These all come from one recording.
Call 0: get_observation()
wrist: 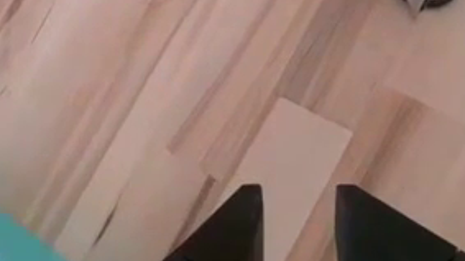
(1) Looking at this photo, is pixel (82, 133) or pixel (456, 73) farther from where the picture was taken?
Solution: pixel (82, 133)
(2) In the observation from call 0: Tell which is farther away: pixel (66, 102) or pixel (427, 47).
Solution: pixel (66, 102)
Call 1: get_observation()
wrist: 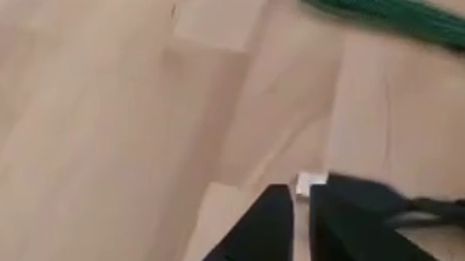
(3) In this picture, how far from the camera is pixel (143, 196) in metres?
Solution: about 0.23m
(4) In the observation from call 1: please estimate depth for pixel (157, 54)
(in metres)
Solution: about 0.28m
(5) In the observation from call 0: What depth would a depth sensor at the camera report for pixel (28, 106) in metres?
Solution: about 0.32m
